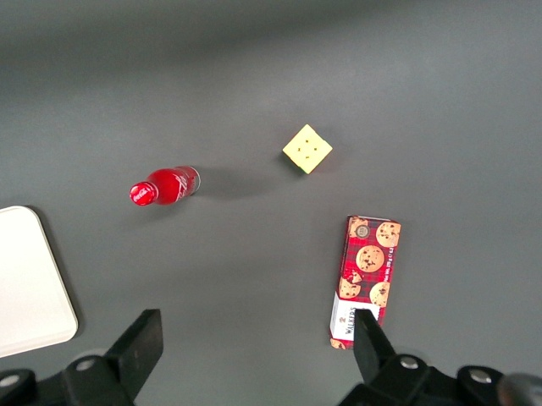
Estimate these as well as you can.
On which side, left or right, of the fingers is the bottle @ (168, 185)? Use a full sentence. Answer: In the photo, the bottle @ (168, 185) is found to the left of the gripper.
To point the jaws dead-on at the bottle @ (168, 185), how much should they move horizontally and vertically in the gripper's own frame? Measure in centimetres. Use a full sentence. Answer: The alignment correction needed for the bottle @ (168, 185) in the gripper's frame is 13.8 cm left and 4.0 cm up.
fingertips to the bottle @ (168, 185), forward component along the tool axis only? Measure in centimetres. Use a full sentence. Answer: Along where the gripper points, the separation between its tips and the bottle @ (168, 185) is 29.8 cm.
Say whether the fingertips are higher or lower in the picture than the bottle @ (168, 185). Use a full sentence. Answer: The fingertips are lower in the picture.
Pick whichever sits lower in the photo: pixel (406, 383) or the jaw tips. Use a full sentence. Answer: In the photo, pixel (406, 383) appears lower than the jaw tips.
